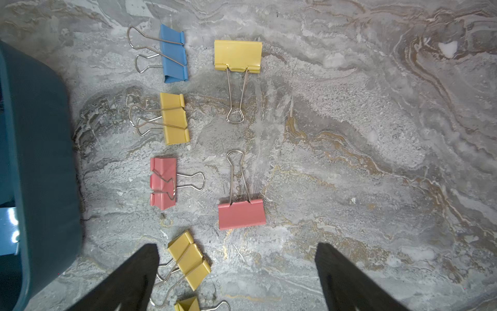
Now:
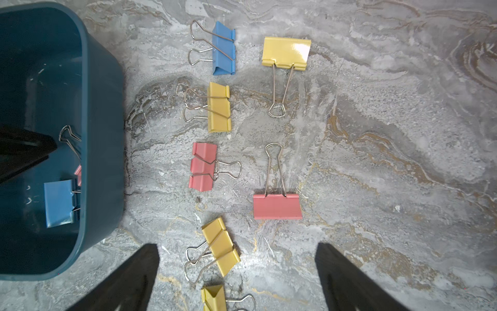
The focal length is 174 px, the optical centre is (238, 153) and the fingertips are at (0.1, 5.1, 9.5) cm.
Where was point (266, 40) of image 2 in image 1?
[216, 43]
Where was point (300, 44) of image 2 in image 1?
[251, 47]
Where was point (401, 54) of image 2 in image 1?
[350, 51]
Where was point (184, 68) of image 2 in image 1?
[132, 76]
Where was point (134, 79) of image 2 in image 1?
[76, 92]
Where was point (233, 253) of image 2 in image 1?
[203, 265]
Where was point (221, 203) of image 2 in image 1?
[187, 217]
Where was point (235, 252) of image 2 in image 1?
[206, 263]
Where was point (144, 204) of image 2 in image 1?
[105, 227]
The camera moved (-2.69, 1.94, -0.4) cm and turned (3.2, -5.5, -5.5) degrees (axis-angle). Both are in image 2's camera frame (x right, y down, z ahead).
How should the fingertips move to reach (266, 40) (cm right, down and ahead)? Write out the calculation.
Same point in image 1: (216, 43)
Lens distortion: small
With the camera's turn undone = (216, 43) rotated by (-3.2, 5.5, 5.5) degrees = (243, 56)
Parallax in x = 243 - 266 = -23 px
Pixels from centre = 243 - 238 = 5 px
Depth = (focal length · move right - pixels from centre · move ahead) / parallax = (174 · (-2.69) - 5 · (-0.4)) / (-23) = (-468.06 - (-2)) / (-23) = -466.06 / (-23) = 20.3 cm
Right of the camera ≈ 3.3 cm
Down from the camera ≈ -12.3 cm
From the fingertips = (right, down, depth) - fingertips = (3.3, -12.3, 20.3) - (0.1, 5.1, 9.5) = (3.2, -17.4, 10.8) cm
Is that point where the fingertips would close? no
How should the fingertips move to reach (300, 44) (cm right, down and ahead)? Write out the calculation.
Same point in image 1: (251, 47)
Lens distortion: small
With the camera's turn undone = (251, 47) rotated by (-3.2, 5.5, 5.5) degrees = (277, 61)
Parallax in x = 277 - 300 = -23 px
Pixels from centre = 277 - 238 = 39 px
Depth = (focal length · move right - pixels from centre · move ahead) / parallax = (174 · (-2.69) - 39 · (-0.4)) / (-23) = (-468.06 - (-15.6)) / (-23) = -452.46 / (-23) = 19.7 cm
Right of the camera ≈ 7.1 cm
Down from the camera ≈ -11.6 cm
From the fingertips = (right, down, depth) - fingertips = (7.1, -11.6, 19.7) - (0.1, 5.1, 9.5) = (7.0, -16.7, 10.2) cm
Is that point where the fingertips would close? no
